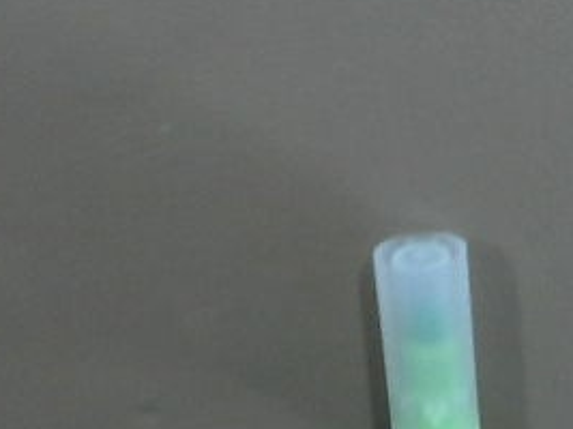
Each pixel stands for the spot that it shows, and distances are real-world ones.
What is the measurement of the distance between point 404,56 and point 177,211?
0.149 feet

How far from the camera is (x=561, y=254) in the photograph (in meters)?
0.168

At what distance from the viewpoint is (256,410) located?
182 millimetres

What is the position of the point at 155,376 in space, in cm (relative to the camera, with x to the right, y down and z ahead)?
(-2.2, 2.8, 18.0)

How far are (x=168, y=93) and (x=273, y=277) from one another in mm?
36

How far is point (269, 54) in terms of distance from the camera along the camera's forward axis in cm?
15.8

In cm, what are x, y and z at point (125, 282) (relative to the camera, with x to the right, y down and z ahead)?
(-2.7, 1.1, 17.3)

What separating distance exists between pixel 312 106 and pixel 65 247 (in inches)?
1.88

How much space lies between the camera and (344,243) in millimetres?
169

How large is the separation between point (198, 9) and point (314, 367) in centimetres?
6.6

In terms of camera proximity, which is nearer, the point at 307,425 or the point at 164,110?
the point at 164,110

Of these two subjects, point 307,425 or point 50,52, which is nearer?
point 50,52

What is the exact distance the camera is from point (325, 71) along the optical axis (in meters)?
0.158

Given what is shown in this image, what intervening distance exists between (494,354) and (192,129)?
0.216 ft

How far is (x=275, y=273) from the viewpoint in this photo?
172mm

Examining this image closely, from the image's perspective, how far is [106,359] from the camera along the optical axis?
179 mm

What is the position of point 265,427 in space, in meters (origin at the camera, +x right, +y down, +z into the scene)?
(-0.004, 0.038, 0.183)

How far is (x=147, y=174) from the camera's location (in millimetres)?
166

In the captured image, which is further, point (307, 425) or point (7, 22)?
point (307, 425)

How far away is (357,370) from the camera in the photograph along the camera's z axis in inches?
7.00

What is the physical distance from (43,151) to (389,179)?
0.056 meters
